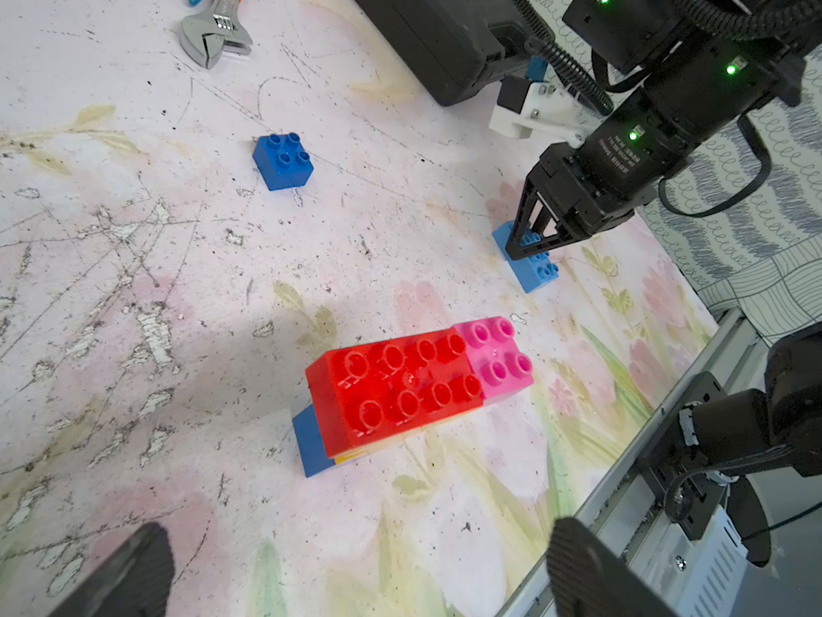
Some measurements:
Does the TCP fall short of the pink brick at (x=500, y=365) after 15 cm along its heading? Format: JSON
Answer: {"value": false}
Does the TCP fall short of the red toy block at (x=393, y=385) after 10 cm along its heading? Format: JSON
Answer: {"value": false}
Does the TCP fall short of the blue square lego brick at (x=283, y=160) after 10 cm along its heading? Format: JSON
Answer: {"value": true}
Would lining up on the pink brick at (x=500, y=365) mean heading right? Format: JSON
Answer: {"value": true}
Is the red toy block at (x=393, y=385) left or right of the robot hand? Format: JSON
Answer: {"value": "right"}
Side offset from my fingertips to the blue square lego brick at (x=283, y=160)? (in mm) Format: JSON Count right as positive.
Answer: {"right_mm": -54}
